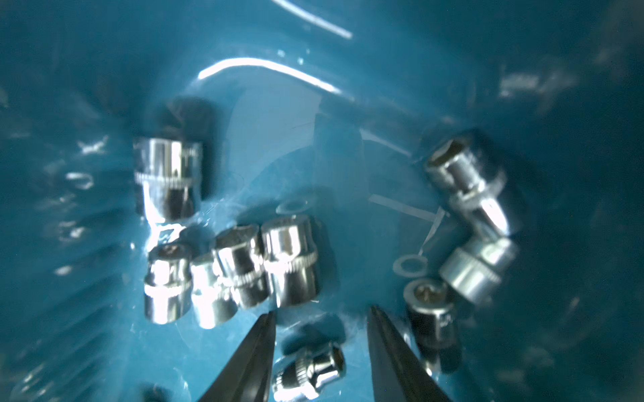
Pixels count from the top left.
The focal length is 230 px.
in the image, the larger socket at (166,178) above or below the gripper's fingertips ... Above.
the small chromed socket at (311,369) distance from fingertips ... 1.5 centimetres.
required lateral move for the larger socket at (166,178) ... Left.
